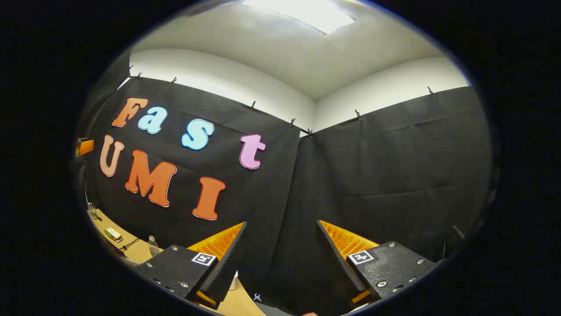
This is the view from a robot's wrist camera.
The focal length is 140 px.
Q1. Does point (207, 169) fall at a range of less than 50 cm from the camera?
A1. No.

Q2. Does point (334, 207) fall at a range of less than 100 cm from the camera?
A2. Yes.

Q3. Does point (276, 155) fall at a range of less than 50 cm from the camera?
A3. No.

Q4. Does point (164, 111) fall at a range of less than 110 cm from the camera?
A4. Yes.

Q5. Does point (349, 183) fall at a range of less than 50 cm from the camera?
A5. No.

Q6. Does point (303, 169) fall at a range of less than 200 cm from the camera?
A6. Yes.

